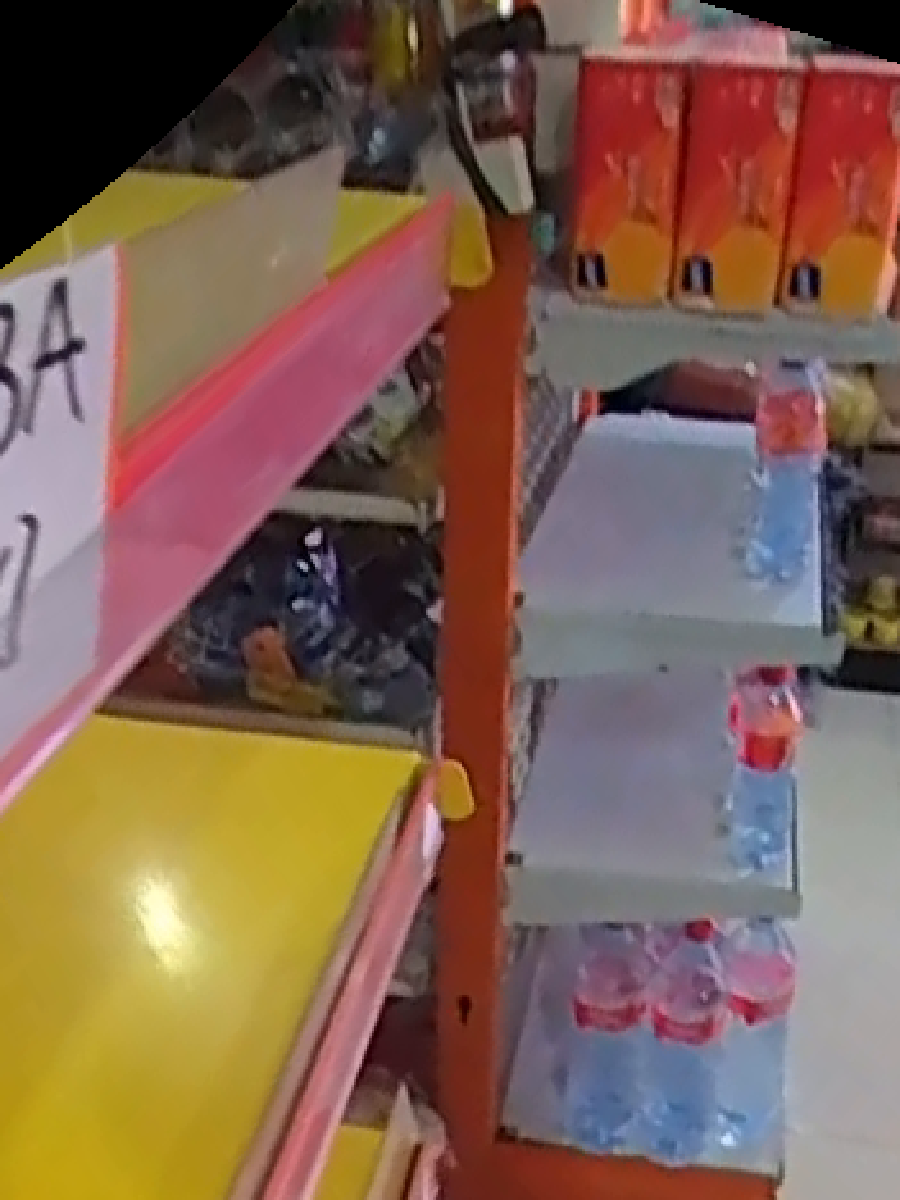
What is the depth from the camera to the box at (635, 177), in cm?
126.1
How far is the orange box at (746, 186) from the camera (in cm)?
121.0
